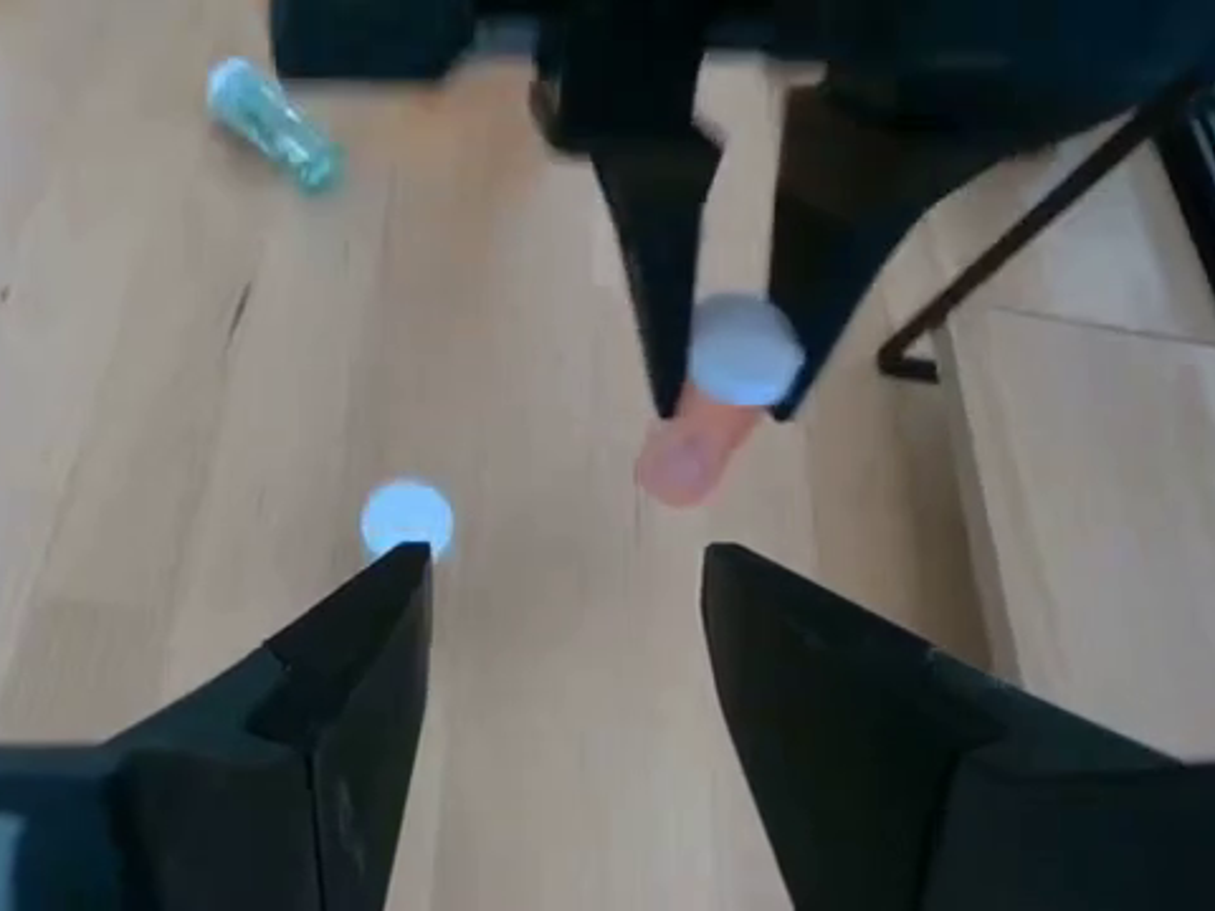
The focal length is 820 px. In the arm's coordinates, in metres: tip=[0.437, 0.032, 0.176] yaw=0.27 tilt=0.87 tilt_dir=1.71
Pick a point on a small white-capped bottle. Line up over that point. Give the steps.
Small white-capped bottle: pixel (408, 522)
Where the gripper would land: (439, 774)
Offset right in the picture ~ -0.018 m
Offset up in the picture ~ 0.060 m
Picture right, in the arm's axes = (cos(yaw), sin(yaw)) = (cos(0.27), sin(0.27)) = (0.964, 0.267)
Picture up, in the arm's axes = (-sin(yaw), cos(yaw)) = (-0.267, 0.964)
Move = offset right * picture right + offset up * picture up = -0.018 * (0.964, 0.267) + 0.060 * (-0.267, 0.964) = (-0.033, 0.053) m
Goal = tip + move = (0.437, 0.032) + (-0.033, 0.053) = (0.404, 0.085) m
Distance to move = sqrt((-0.033)**2 + 0.053**2) = 0.062 m
Lined up to begin with (within 0.02 m)? 0.062 >= 0.02, so no
